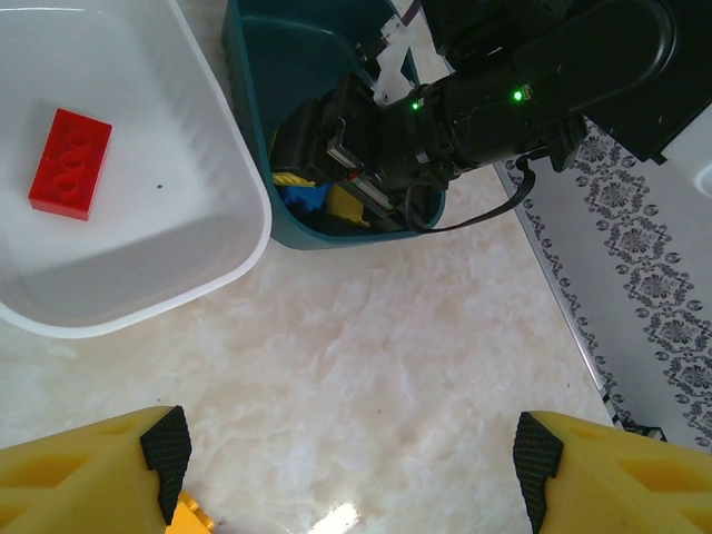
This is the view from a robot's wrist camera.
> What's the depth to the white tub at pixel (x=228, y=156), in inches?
11.7
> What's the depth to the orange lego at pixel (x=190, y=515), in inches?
10.1
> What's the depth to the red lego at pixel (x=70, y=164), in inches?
10.7
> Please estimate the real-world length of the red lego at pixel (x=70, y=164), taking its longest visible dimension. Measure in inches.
2.6
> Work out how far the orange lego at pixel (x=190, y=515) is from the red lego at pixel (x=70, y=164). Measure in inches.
9.0
